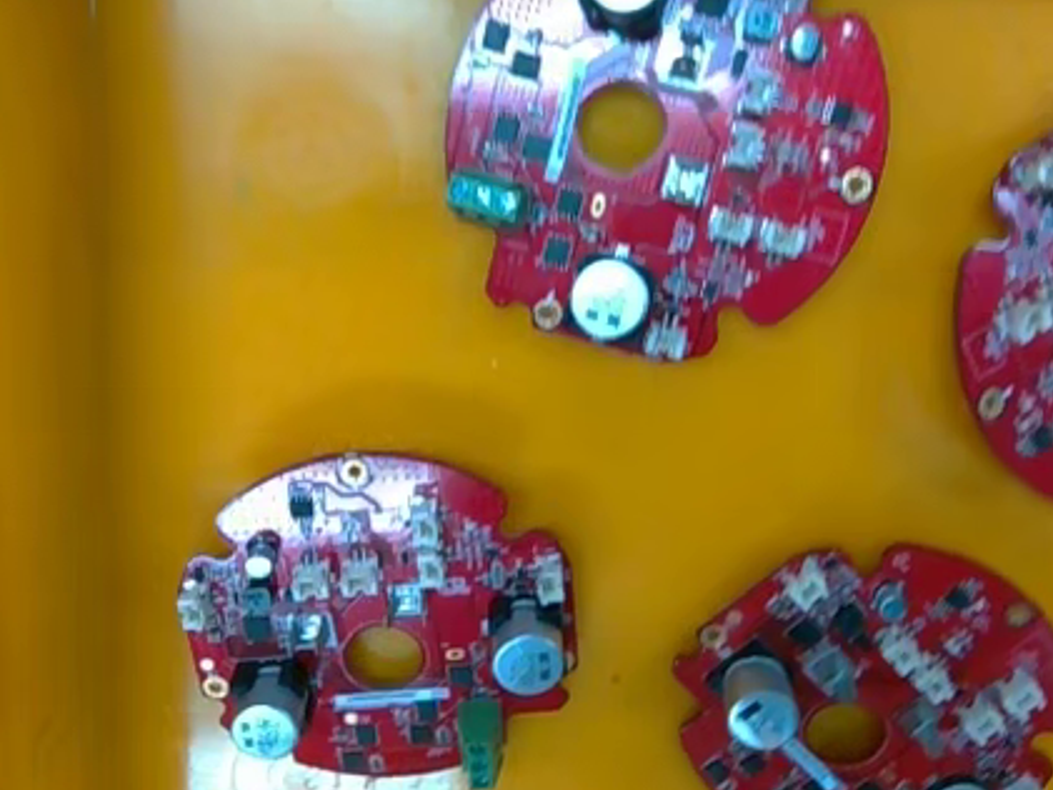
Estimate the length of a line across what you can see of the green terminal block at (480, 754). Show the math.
True span ≈ 2.2 cm
Endpoints: (480, 696), (480, 788)
Span in the image = 788 - 696 = 92 px
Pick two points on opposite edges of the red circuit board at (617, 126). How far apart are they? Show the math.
True span ≈ 9.1 cm
Endpoints: (452, 101), (882, 166)
Span in the image = sqrt((882 - 452)^2 + (166 - 101)^2) = 435 px
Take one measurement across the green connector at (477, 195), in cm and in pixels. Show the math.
True span ≈ 1.7 cm
Endpoints: (448, 186), (526, 212)
Span in the image = sqrt((526 - 448)^2 + (212 - 186)^2) = 82 px
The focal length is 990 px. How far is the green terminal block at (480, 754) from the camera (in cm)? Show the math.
Distance from the camera = focal length * true span / span in the image = 990 * 2.2 / 92 = 23.7 cm
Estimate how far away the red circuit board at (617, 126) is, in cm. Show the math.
Distance from the camera = focal length * true span / span in the image = 990 * 9.1 / 435 = 20.7 cm
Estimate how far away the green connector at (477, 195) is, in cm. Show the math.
Distance from the camera = focal length * true span / span in the image = 990 * 1.7 / 82 = 20.5 cm
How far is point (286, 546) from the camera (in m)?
0.224
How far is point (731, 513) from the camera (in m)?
0.234
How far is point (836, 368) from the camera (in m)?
0.225
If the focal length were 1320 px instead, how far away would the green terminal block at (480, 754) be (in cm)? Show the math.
Distance from the camera = focal length * true span / span in the image = 1320 * 2.2 / 92 = 31.6 cm
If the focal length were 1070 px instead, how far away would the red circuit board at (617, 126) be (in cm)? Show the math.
Distance from the camera = focal length * true span / span in the image = 1070 * 9.1 / 435 = 22.4 cm
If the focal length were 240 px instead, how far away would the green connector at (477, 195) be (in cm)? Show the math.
Distance from the camera = focal length * true span / span in the image = 240 * 1.7 / 82 = 5.0 cm
